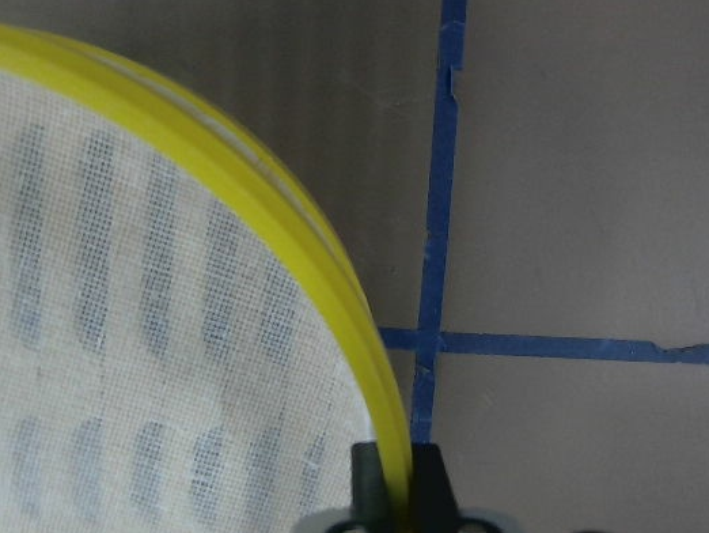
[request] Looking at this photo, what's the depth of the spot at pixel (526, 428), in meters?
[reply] 0.297 meters
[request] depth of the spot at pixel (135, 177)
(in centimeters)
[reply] 14.8 centimeters
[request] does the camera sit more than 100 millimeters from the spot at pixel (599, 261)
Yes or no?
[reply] yes
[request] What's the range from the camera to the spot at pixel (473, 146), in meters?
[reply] 0.264 meters
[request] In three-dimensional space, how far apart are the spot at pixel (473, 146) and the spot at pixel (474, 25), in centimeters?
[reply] 4.8 centimeters
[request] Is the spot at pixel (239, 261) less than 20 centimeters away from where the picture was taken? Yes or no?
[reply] yes
